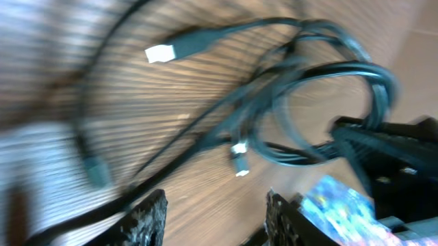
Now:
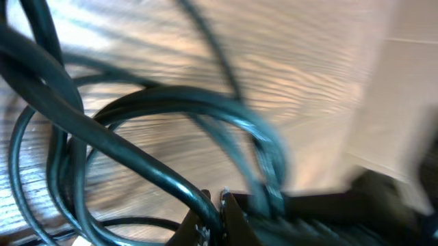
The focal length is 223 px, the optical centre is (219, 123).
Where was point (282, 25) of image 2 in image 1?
[353, 16]
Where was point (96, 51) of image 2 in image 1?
[277, 31]
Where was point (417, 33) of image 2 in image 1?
out of view
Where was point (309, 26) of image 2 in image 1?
[367, 18]
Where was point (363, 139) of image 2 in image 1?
hidden
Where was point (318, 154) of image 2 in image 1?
hidden
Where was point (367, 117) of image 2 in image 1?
hidden
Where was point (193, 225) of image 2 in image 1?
on the gripper
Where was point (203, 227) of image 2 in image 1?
on the gripper
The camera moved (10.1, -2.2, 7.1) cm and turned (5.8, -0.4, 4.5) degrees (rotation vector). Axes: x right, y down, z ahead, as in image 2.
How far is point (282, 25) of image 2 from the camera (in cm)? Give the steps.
Match in image 1: (353, 16)
Lens distortion: small
Without the rotation = (353, 16) rotated by (-5.8, 0.4, -4.5) degrees = (342, 33)
Disparity in x = 342 - 282 = 60 px
Pixels from centre = 342 - 219 = 123 px
Depth = (focal length * move right - pixels from centre * move ahead) / disparity = (223 * 10.1 - 123 * 7.1) / 60 = (2252.3 - 873.3) / 60 = 1379 / 60 = 23.0 cm
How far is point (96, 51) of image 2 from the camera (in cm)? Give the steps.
Match in image 1: (277, 31)
Lens distortion: small
Without the rotation = (277, 31) rotated by (-5.8, 0.4, -4.5) degrees = (270, 52)
Disparity in x = 270 - 96 = 174 px
Pixels from centre = 270 - 219 = 51 px
Depth = (focal length * move right - pixels from centre * move ahead) / disparity = (223 * 10.1 - 51 * 7.1) / 174 = (2252.3 - 362.1) / 174 = 1890.2 / 174 = 10.9 cm
